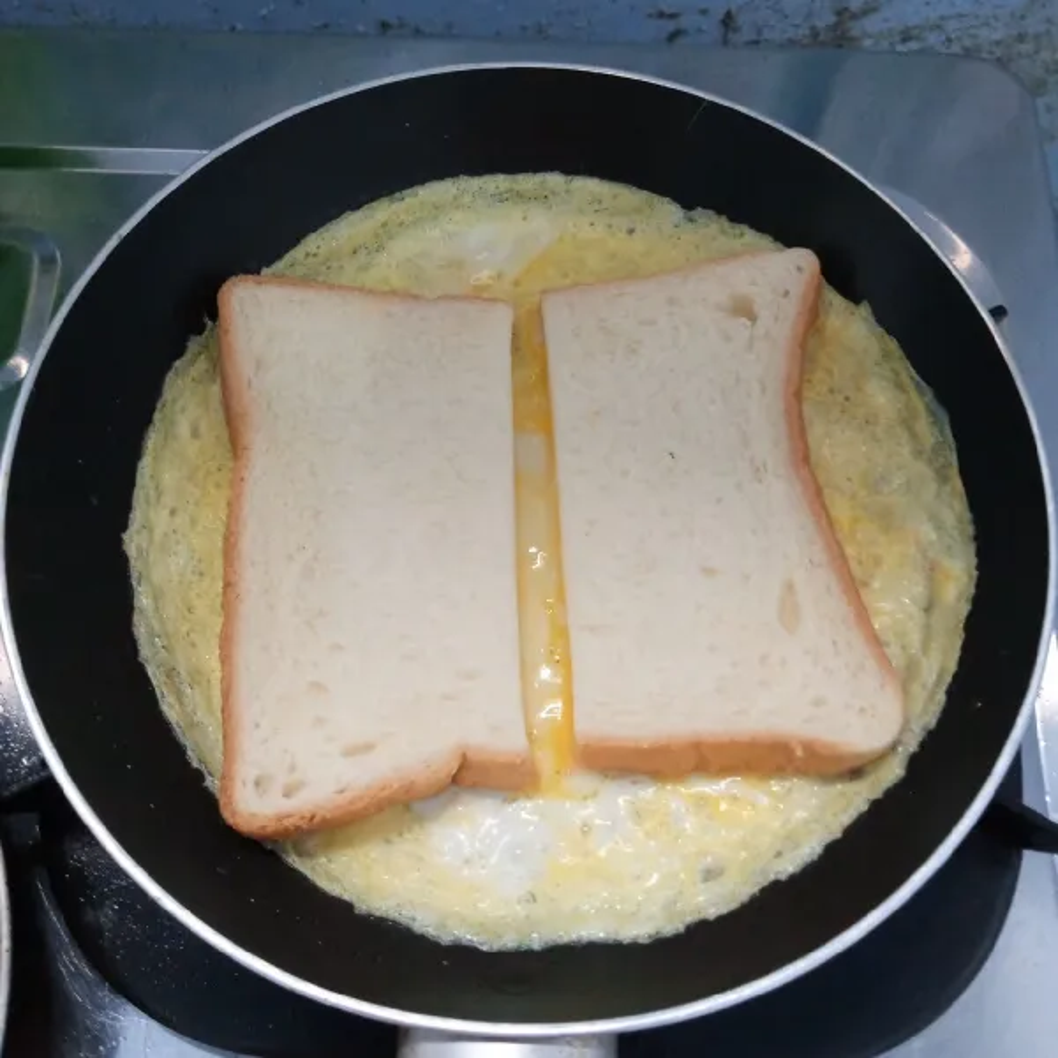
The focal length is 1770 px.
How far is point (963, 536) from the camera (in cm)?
43.1
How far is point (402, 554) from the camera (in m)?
0.420
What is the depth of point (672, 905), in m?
0.404
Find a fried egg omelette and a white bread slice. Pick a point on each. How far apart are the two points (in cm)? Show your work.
Fried egg omelette: pixel (570, 817), depth ~ 41.0 cm
White bread slice: pixel (367, 552), depth ~ 42.0 cm
Offset in the image plane ~ 7.8 cm
Depth offset = 42.0 - 41.0 = 1.0 cm
Distance = sqrt(offset in the image plane**2 + depth offset**2) = sqrt(7.8**2 + 1.0**2) = 7.9 cm
